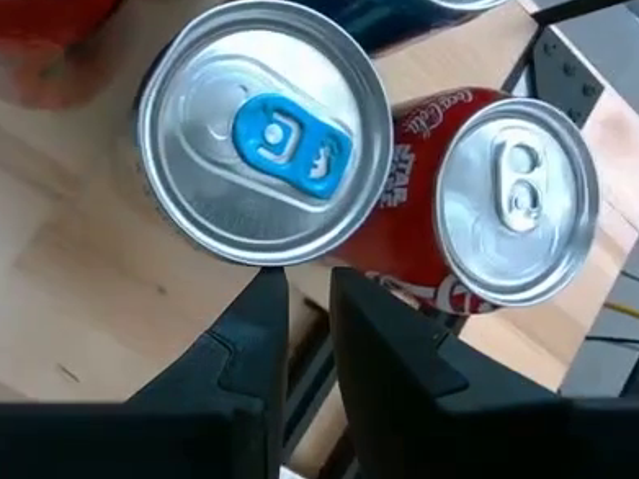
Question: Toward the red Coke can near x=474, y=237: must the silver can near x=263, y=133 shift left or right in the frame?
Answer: right

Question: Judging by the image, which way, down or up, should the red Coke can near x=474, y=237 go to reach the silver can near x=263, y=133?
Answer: up

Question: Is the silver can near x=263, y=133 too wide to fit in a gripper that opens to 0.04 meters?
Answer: yes

